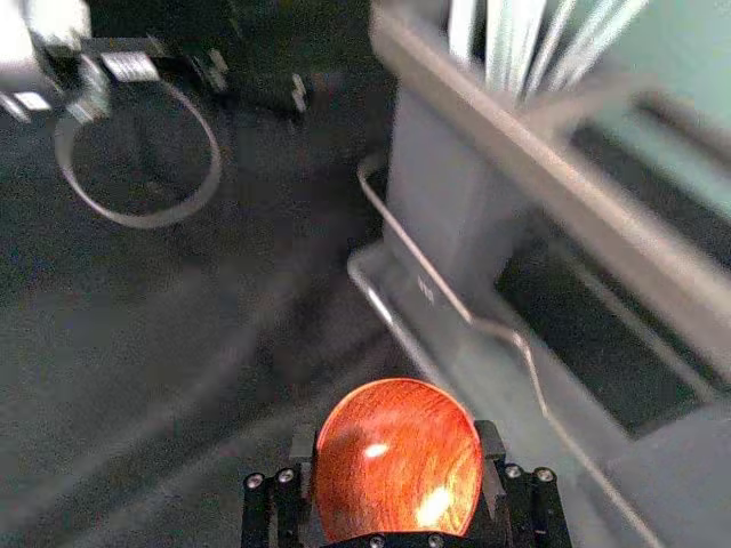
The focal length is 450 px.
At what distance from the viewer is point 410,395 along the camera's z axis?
0.514 feet

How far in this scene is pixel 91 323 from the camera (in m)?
0.258

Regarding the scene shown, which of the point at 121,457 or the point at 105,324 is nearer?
the point at 121,457

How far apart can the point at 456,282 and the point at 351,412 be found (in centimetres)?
9.0

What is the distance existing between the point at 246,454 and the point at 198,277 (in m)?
0.114

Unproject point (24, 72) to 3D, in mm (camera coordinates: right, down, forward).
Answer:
(-163, -97, 214)

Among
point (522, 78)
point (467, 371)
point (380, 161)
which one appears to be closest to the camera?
point (522, 78)

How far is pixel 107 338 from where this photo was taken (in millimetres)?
254

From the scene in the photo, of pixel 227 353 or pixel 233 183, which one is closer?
pixel 227 353

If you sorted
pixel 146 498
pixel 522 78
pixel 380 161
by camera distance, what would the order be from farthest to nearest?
pixel 380 161 → pixel 146 498 → pixel 522 78

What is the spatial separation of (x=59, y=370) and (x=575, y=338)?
0.294 metres

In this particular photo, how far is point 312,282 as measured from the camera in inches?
11.21

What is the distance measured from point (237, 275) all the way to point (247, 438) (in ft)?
0.335

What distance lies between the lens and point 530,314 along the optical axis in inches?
10.94

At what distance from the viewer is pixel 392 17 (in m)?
0.157

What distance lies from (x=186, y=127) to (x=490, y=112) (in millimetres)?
300

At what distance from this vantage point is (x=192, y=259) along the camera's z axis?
0.945 feet

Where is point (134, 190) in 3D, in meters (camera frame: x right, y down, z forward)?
(-0.163, -0.060, 0.317)

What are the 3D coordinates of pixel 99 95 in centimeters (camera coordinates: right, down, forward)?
(-13.4, -9.1, 22.6)

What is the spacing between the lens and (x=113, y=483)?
0.213 meters

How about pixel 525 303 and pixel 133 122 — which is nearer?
pixel 525 303

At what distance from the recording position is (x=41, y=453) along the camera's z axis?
8.62 inches

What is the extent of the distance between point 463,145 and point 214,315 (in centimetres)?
17.8
